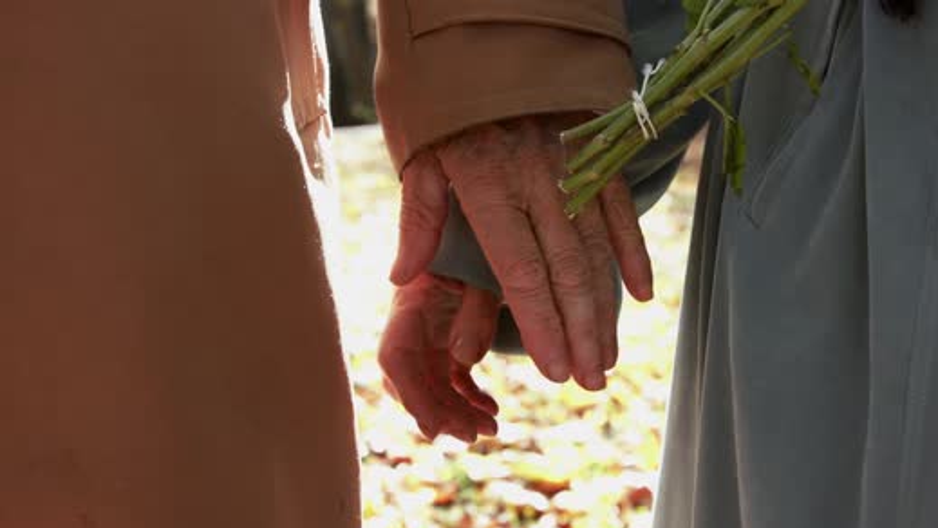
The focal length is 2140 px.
Estimate depth: the twine tie on stems. Give it in m.
Answer: It's roughly 1.27 metres from the lens.
